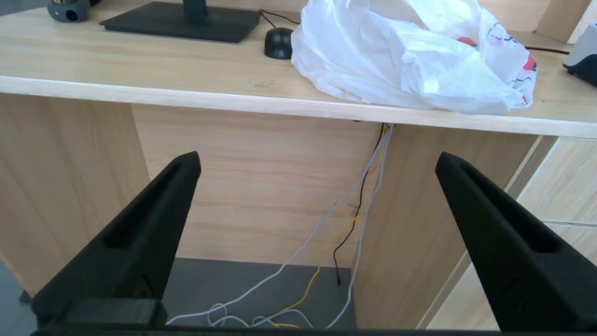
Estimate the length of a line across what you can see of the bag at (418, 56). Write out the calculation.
Real size ≈ 30.1 cm
Edges: (292, 56), (531, 56)
Apparent size = 531 - 292 = 239 px
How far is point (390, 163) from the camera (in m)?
0.829
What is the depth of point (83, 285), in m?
0.069
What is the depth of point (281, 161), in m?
0.944
